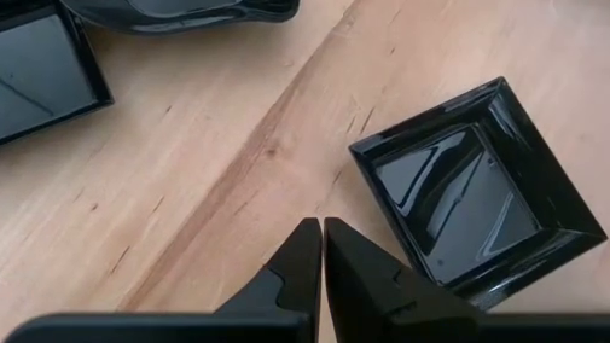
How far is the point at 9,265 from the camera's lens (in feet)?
0.39

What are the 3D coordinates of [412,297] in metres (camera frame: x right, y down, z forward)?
(0.017, 0.021, 0.064)

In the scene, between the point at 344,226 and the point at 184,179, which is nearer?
the point at 344,226

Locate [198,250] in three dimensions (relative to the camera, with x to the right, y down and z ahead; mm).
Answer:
(-35, 26, 127)

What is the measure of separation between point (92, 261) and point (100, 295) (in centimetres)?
1.1

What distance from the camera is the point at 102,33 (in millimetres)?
142

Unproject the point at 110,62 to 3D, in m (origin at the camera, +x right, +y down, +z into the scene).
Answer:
(-0.071, -0.040, 0.140)

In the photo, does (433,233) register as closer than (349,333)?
No

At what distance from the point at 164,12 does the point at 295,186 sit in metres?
0.08

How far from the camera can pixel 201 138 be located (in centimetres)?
13.7

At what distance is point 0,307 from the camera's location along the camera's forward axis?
0.12 m

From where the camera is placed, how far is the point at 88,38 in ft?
0.46

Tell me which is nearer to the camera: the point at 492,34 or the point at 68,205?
the point at 68,205

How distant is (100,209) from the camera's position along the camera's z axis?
0.13m

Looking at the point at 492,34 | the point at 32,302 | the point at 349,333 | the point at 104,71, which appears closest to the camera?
the point at 349,333

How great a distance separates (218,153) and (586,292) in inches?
5.40

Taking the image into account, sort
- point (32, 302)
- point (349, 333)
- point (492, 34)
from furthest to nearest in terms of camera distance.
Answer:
point (492, 34) → point (32, 302) → point (349, 333)

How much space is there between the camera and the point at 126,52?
0.464 ft

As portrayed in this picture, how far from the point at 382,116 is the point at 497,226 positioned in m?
0.06

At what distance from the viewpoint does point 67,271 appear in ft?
0.40

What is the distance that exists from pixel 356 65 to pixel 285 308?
11.3cm

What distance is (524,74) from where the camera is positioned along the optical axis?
0.523 feet

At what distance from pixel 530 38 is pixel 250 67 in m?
0.12
